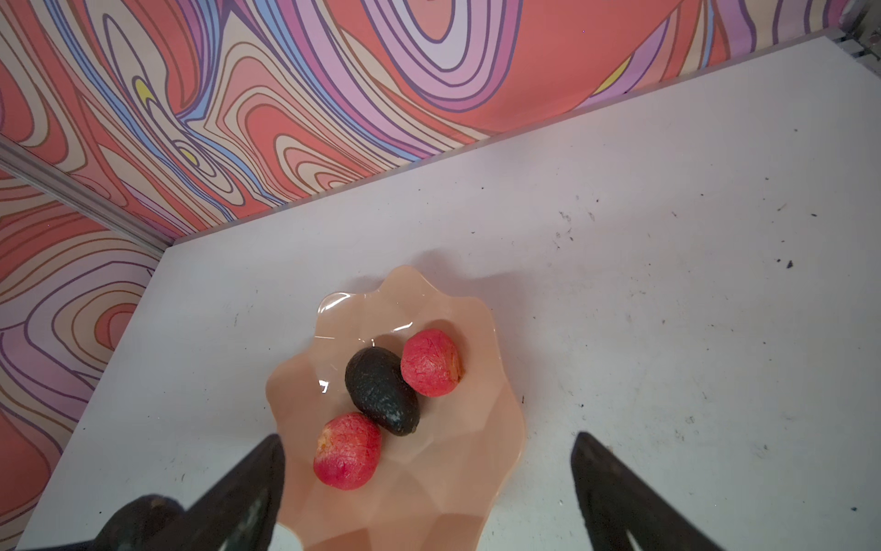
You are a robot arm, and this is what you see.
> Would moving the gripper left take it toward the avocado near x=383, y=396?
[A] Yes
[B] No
[A] Yes
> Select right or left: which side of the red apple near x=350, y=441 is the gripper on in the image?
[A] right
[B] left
[A] right
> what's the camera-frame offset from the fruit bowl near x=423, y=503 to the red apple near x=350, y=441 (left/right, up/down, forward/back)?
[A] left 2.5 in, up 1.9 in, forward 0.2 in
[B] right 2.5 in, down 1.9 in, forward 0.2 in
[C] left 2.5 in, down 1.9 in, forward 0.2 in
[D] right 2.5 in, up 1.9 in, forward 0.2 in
[A] left 2.5 in, up 1.9 in, forward 0.2 in
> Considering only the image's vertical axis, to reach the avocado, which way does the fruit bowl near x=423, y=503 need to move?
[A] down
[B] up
[B] up
